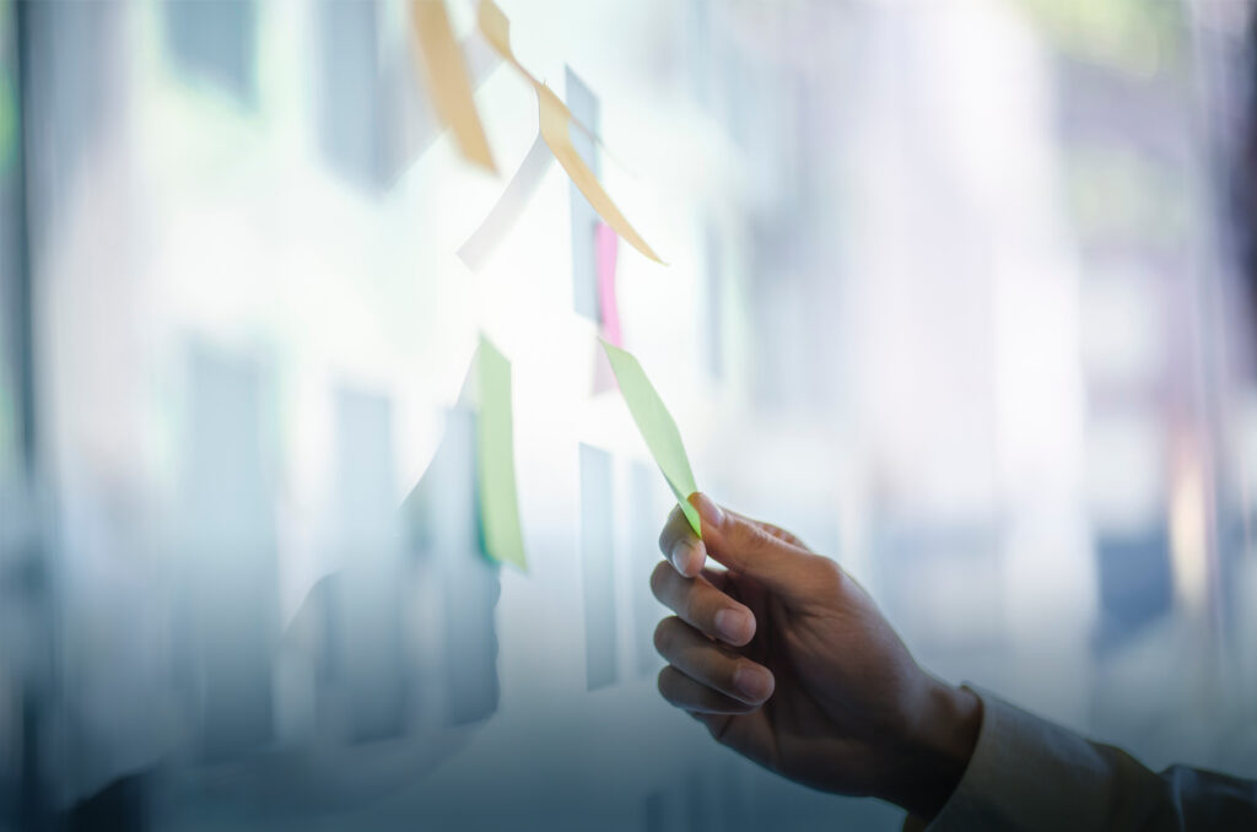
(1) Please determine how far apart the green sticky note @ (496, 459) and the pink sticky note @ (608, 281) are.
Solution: 0.086m
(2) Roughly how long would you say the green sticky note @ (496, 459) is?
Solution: 0.081m
